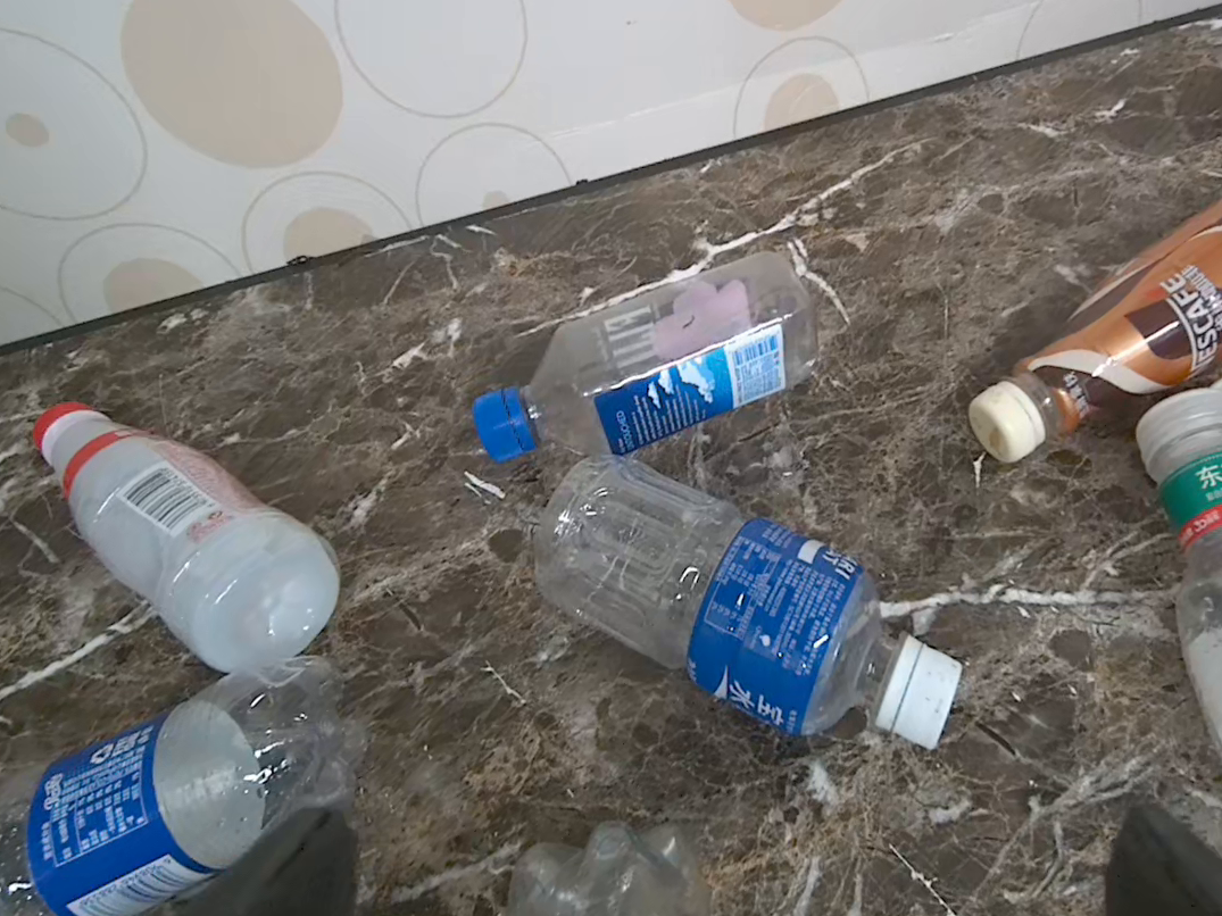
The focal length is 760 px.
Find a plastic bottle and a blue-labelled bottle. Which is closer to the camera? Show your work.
Plastic bottle: pixel (729, 598), depth ≈ 26.3 cm
Blue-labelled bottle: pixel (706, 342), depth ≈ 34.2 cm
Compare the depths: 26.3 < 34.2
Closer: plastic bottle
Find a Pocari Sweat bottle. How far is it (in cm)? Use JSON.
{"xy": [92, 834], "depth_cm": 24.4}
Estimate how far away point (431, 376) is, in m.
0.416
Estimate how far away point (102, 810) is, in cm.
24.6
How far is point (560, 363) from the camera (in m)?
0.346
